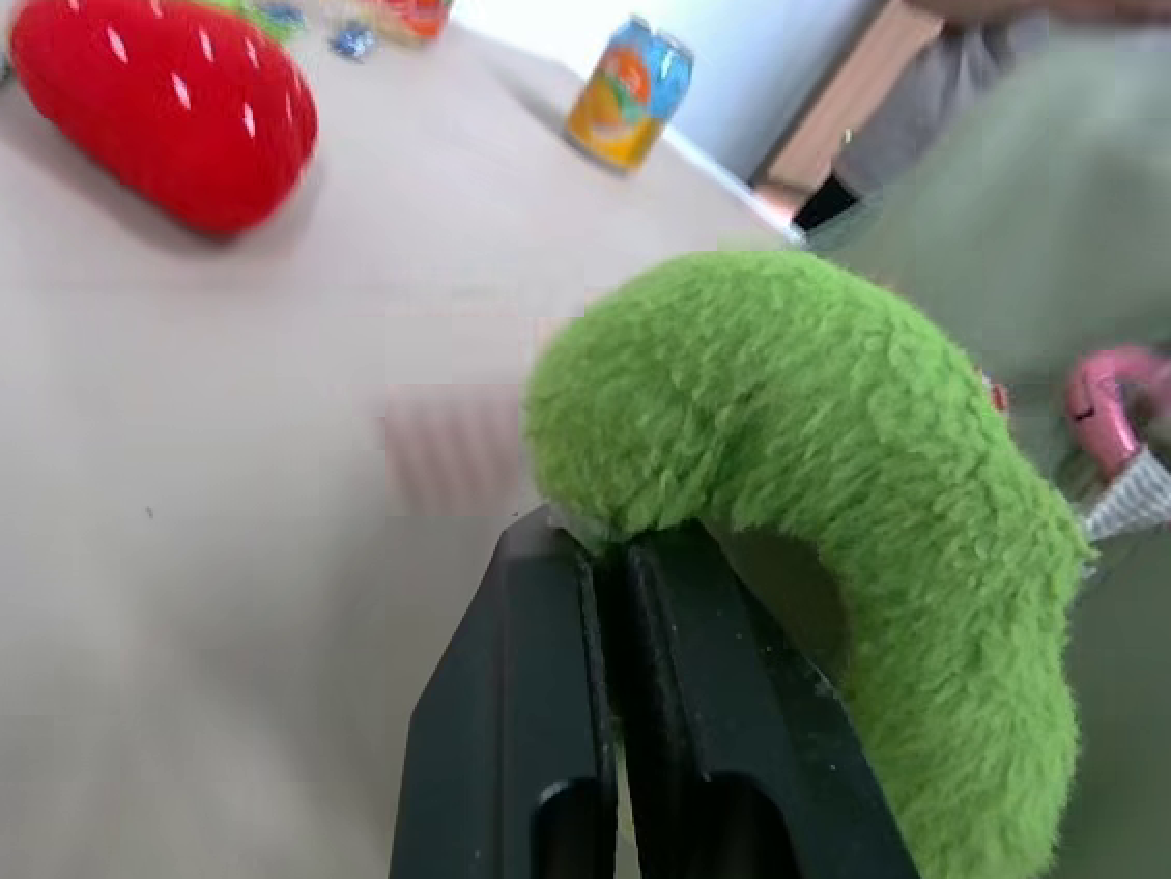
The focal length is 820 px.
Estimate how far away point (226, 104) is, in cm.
23.4
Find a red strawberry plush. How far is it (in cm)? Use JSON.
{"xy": [166, 88], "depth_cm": 22.8}
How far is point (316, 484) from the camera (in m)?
0.203
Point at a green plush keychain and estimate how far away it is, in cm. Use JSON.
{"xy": [740, 390], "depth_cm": 7.8}
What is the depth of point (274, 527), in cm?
18.6
